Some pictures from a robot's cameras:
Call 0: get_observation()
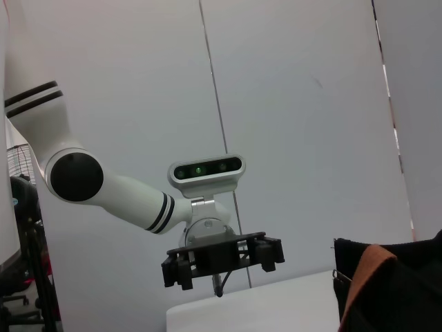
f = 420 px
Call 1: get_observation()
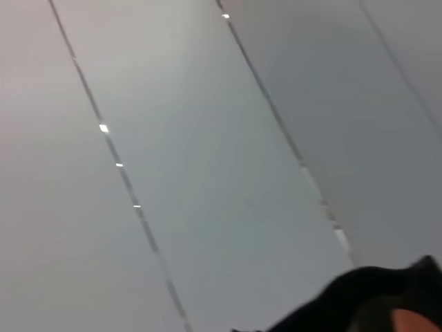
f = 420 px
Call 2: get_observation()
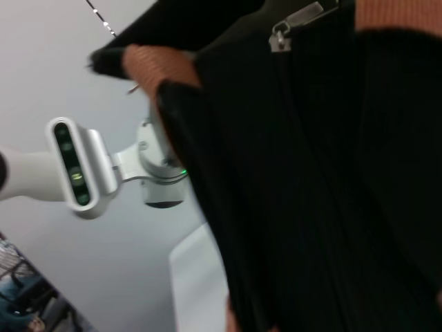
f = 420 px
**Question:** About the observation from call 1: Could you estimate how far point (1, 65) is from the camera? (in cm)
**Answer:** 93.3 centimeters.

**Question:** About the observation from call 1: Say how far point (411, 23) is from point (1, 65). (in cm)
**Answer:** 83.0 centimeters.

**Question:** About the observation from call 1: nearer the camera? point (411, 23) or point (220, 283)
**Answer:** Point (411, 23).

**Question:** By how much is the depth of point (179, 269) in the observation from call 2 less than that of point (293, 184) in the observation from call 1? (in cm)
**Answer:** 24.7 centimeters.

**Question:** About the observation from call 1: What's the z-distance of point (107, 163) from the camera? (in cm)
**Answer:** 91.1 centimeters.

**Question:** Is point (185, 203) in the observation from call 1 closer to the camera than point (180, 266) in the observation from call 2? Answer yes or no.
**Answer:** No.

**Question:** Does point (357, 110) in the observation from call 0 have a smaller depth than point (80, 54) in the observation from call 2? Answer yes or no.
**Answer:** No.

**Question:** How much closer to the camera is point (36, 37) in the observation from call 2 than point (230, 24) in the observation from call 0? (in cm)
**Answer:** 16.3 centimeters.

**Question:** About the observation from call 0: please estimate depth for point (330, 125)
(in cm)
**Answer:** 95.4 centimeters.

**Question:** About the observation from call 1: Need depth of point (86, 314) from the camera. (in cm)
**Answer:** 81.5 centimeters.

